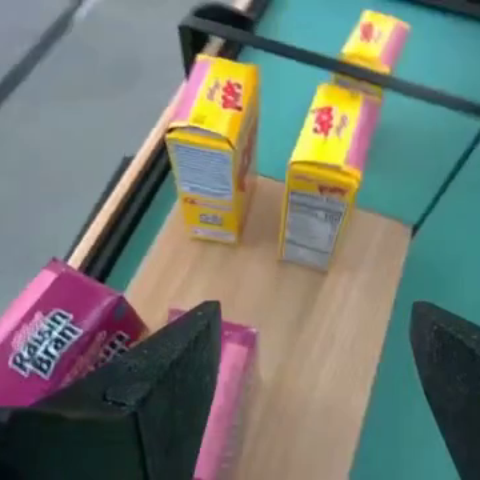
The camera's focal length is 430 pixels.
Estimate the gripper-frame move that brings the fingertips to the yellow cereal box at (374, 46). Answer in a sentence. The gripper should go 0.067 m to the right, 0.088 m up and 0.292 m forward.
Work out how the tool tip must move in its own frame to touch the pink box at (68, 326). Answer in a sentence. Move 0.103 m to the left, 0.044 m down and 0.070 m forward.
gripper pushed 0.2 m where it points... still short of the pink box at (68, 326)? no
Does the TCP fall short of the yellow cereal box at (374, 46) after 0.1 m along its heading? yes
